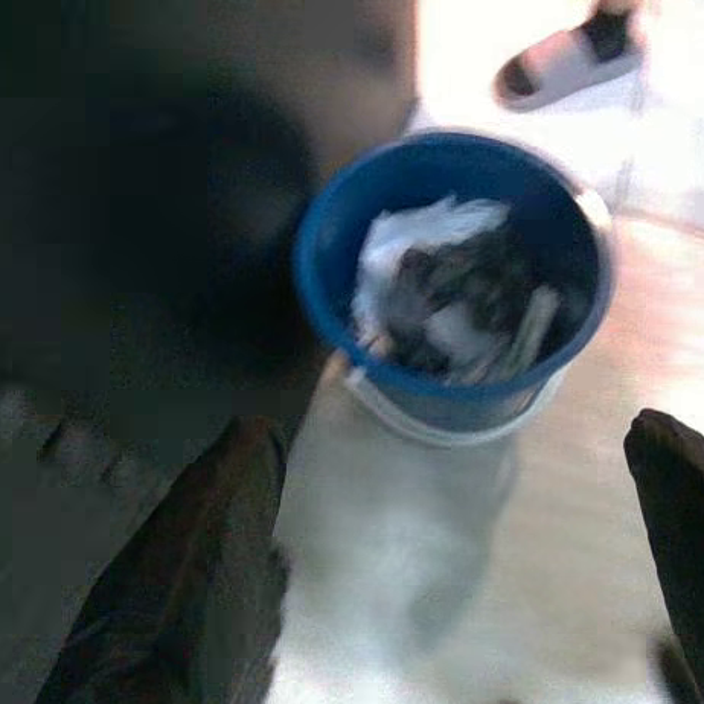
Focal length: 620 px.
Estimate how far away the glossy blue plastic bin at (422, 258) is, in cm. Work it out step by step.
Physical size: about 26.8 cm
Endpoints: (326, 188), (567, 363)
Size in the image = sqrt((567 - 326)^2 + (363 - 188)^2) = 298 px
Distance = focal length * physical size / size in the image = 620 * 26.8 / 298 = 55.8 cm
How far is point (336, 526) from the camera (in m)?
0.71
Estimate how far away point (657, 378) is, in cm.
77.4
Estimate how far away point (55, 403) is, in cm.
29.4
